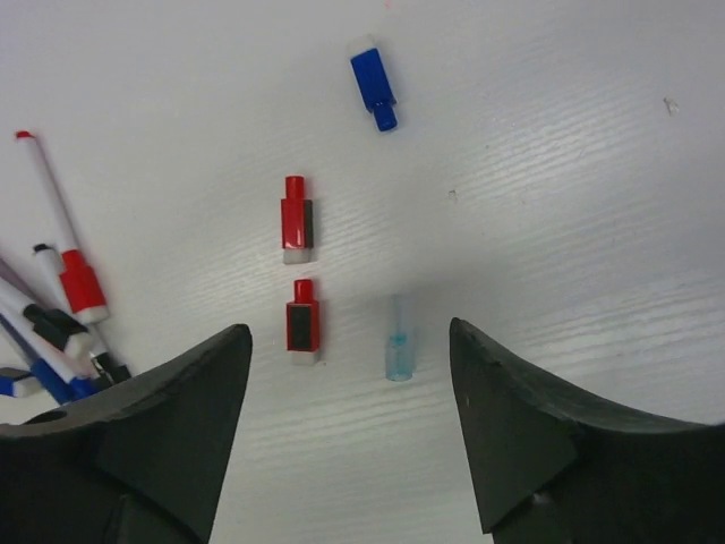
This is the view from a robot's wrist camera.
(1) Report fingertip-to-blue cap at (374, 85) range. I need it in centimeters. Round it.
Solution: 11
